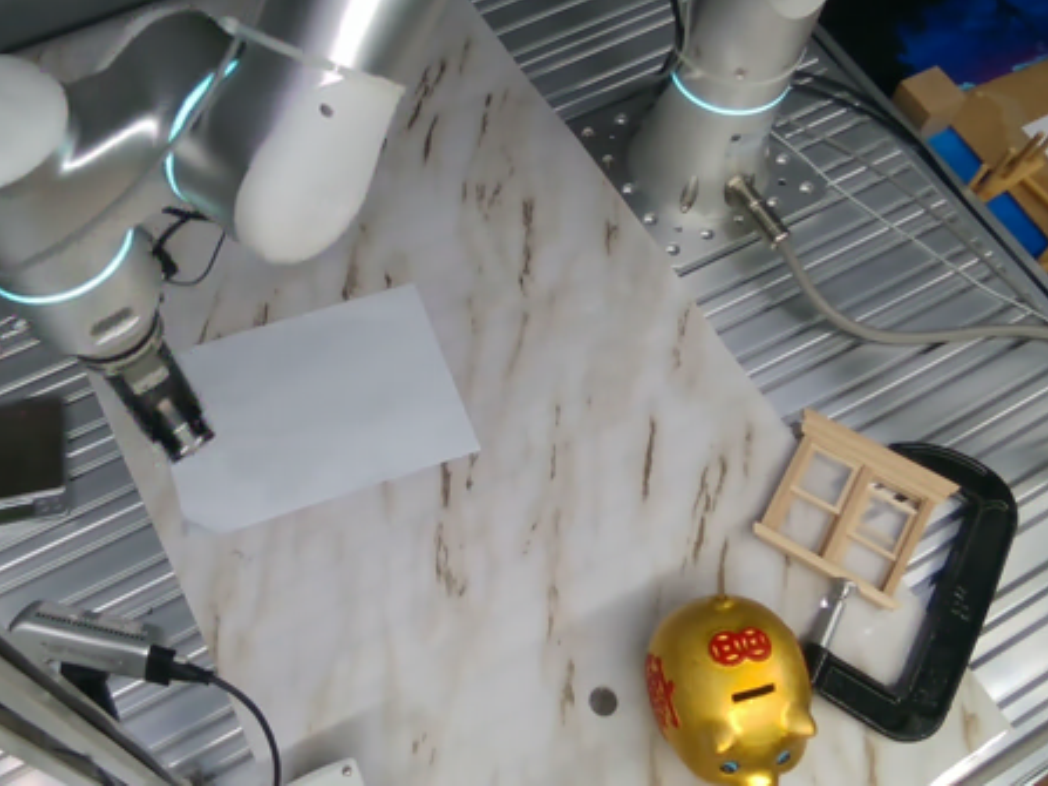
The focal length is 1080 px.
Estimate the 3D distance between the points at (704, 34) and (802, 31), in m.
0.088
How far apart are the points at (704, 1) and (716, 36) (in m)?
0.034
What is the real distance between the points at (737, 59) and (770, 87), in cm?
5.7
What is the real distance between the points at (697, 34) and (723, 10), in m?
0.045
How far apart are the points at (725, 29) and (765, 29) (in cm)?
3.7
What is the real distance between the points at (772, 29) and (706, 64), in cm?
7.8
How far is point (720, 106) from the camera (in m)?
1.071
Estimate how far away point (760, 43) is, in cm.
99.2
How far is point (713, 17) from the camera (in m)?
0.997
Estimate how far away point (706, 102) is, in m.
1.074
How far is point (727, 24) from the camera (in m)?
0.989
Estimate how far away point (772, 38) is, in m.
0.987
